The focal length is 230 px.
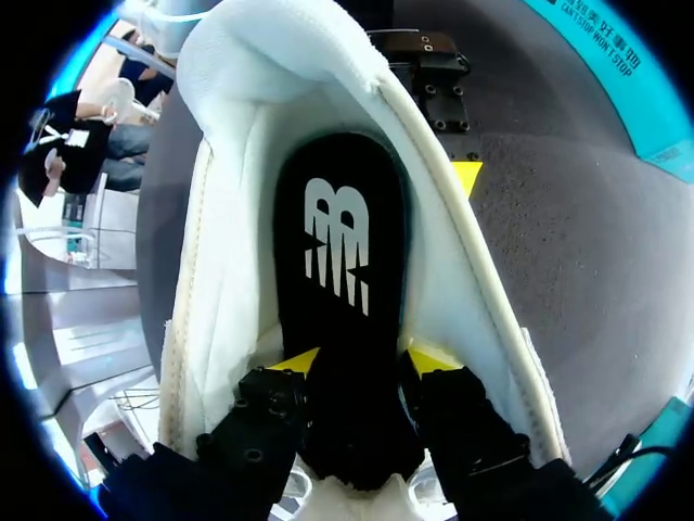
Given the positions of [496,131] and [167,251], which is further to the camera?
[167,251]

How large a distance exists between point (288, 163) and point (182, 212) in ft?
0.58

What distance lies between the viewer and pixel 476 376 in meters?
0.07

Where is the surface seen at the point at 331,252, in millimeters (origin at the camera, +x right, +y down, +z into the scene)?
(-13, -6, 93)

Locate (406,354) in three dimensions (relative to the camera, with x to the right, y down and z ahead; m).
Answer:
(0.019, 0.039, 0.094)

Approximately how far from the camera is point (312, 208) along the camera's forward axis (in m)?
0.09

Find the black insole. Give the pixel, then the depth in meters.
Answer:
[341, 271], 0.094 meters

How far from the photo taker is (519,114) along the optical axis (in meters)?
0.11

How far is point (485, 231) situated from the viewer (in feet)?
0.39

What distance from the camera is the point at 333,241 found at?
92mm

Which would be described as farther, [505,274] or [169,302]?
[169,302]

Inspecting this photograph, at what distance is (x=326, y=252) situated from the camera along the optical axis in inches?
3.69

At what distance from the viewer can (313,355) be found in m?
0.10

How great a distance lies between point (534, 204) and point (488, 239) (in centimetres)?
4.2

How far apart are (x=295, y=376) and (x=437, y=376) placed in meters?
0.06

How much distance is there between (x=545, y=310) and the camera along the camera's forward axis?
0.11 m

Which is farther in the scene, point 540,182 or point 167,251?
point 167,251
